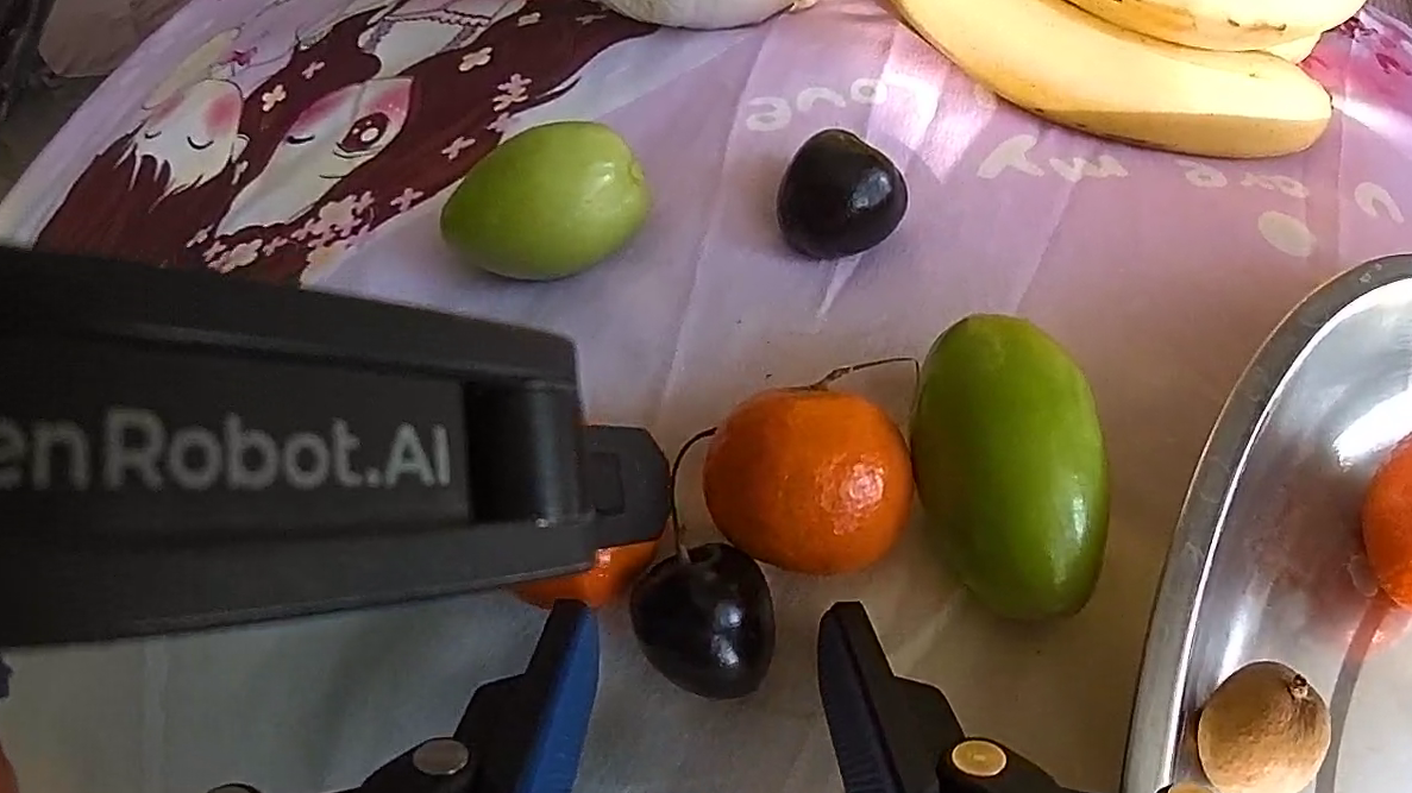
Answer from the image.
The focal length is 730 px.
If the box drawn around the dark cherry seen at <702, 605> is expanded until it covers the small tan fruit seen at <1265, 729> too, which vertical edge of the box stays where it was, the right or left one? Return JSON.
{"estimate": "left"}
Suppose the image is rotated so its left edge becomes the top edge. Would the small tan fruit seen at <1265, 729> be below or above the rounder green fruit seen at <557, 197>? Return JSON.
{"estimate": "below"}
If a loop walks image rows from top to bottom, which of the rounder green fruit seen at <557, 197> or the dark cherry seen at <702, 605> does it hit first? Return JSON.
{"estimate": "the rounder green fruit"}
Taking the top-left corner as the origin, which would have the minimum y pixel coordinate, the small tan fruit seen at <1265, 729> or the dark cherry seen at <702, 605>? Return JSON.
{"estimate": "the dark cherry"}
